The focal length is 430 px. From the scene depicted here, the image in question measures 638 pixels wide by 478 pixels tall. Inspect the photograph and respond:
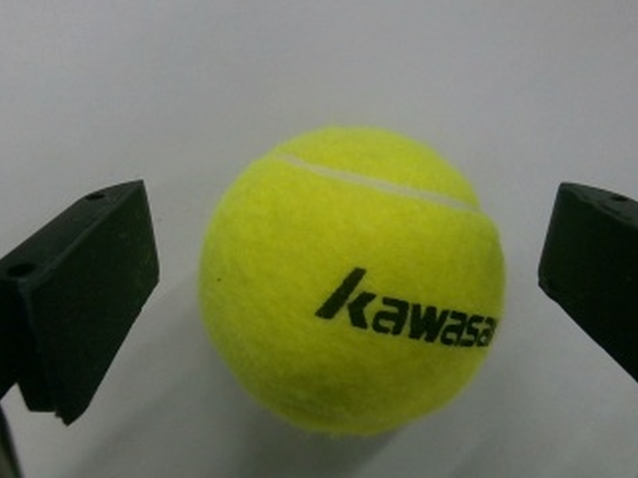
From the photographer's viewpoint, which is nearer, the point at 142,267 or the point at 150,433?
the point at 142,267

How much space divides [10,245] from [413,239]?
117mm

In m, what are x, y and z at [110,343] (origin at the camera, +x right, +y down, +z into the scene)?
(-0.037, 0.019, 0.077)

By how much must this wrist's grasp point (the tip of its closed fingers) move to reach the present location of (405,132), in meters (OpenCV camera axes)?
(0.024, -0.031, 0.035)

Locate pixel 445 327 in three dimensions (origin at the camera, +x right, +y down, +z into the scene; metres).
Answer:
(0.021, 0.015, 0.071)

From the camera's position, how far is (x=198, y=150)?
0.14m

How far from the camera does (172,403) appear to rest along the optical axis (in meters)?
0.12

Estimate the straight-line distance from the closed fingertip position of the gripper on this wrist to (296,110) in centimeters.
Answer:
5.2

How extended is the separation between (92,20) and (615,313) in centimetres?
16.9

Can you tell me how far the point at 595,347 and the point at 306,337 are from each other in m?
0.11

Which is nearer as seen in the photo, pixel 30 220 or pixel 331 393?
pixel 331 393

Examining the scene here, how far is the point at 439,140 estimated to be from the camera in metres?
0.14

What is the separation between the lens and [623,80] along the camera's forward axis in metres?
0.16

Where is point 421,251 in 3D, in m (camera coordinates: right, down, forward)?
(0.017, 0.002, 0.070)

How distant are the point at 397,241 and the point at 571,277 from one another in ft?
0.13

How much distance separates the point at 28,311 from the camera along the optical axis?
0.06m

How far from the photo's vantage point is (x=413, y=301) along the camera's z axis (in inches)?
2.70

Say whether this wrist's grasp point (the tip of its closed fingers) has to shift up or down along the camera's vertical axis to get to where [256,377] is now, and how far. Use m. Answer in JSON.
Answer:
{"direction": "down", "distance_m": 0.029}

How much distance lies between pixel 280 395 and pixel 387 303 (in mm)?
26

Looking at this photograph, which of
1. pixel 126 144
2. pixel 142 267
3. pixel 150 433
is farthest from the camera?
pixel 126 144

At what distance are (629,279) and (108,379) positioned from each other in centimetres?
12.2

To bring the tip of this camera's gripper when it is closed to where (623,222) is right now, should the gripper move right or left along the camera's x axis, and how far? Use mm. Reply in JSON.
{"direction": "right", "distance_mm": 46}

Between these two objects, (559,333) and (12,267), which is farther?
(559,333)

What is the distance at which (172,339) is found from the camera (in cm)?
12.0

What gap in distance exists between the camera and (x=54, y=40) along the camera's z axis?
142 millimetres

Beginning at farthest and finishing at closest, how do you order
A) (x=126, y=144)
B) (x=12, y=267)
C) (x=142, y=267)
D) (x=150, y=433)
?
(x=126, y=144) → (x=150, y=433) → (x=142, y=267) → (x=12, y=267)

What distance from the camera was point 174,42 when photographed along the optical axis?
14.5cm
